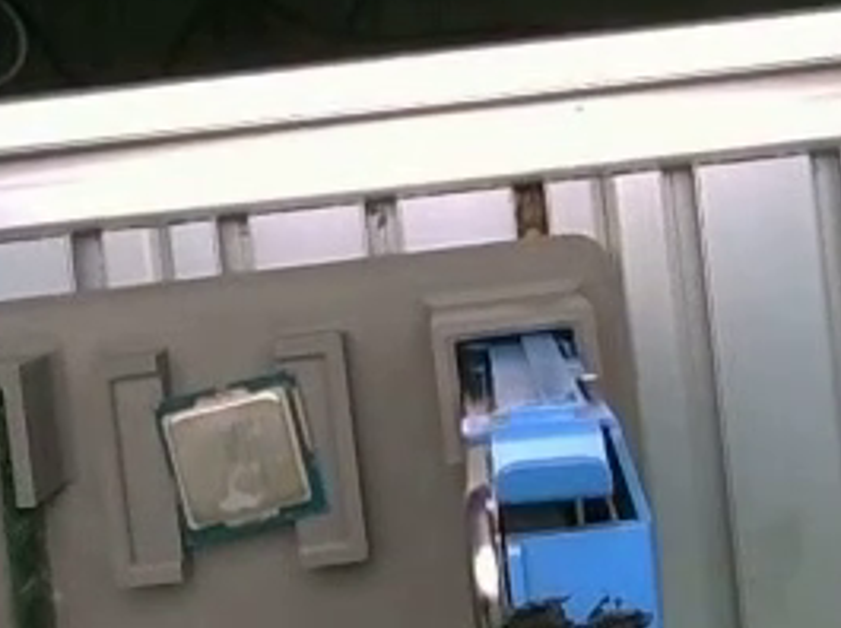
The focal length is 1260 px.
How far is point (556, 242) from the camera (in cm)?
32.9
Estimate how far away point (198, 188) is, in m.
0.34
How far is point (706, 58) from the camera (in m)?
0.33
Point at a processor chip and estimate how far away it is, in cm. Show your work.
Pixel: (239, 439)
Opposite edges: (223, 387), (258, 529)
Span in the image = √((258 − 223)² + (529 − 387)²) = 146 px
True span ≈ 3.7 cm
Depth = focal length × true span / span in the image = 1260 × 3.7 / 146 = 31.9 cm
